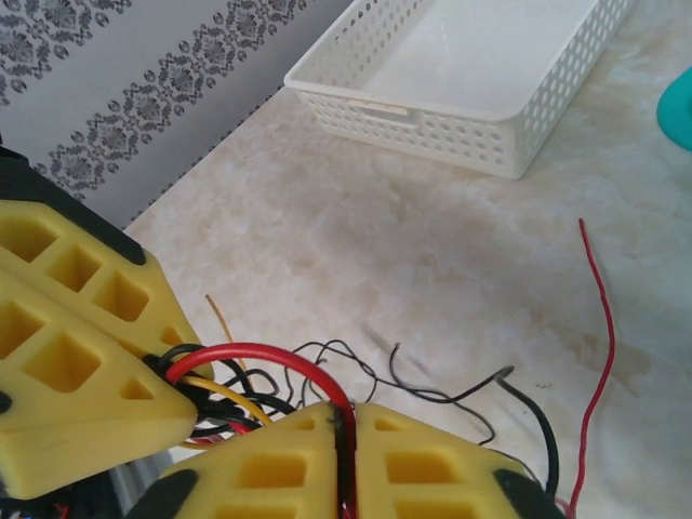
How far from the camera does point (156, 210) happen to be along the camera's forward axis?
55.0 cm

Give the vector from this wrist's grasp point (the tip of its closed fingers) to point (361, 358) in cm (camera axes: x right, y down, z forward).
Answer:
(1.1, 3.7, 23.5)

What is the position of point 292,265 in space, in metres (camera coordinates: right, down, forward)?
(-0.051, 0.001, 0.406)

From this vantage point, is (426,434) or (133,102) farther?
(133,102)

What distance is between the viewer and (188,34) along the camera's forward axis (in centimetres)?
54.7

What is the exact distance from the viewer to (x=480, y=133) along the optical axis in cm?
32.8

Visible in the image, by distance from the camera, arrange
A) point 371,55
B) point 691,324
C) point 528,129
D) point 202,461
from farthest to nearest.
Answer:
point 371,55, point 528,129, point 691,324, point 202,461

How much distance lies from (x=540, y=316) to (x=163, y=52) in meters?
0.540

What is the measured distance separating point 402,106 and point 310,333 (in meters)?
0.201

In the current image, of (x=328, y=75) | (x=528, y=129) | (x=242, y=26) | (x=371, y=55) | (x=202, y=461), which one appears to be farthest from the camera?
(x=242, y=26)

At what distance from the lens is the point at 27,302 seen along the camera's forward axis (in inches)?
3.29

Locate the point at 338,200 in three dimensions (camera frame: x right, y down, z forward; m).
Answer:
(-0.007, -0.064, 0.429)

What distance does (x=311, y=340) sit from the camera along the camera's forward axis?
0.355 meters

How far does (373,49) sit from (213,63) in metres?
0.231

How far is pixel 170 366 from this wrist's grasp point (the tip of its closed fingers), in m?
0.042

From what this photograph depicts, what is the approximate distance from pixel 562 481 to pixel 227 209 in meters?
0.409

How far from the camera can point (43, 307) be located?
8.5 centimetres

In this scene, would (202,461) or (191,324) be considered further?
(191,324)

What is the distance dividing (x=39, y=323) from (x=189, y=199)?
478 millimetres

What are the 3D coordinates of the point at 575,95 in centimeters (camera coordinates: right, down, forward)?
(20.8, -15.3, 38.2)

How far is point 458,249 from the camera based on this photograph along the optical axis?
0.345 metres

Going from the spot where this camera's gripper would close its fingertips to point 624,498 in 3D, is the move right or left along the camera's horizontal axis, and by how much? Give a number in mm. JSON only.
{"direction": "right", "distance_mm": 148}

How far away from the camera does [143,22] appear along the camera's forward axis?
51.1 centimetres

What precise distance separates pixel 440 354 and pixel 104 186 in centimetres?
51.0

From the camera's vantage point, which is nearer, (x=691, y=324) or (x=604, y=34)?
(x=691, y=324)

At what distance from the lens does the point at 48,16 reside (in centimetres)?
45.7

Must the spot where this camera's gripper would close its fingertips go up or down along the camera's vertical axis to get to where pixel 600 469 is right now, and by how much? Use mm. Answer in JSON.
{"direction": "down", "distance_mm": 80}
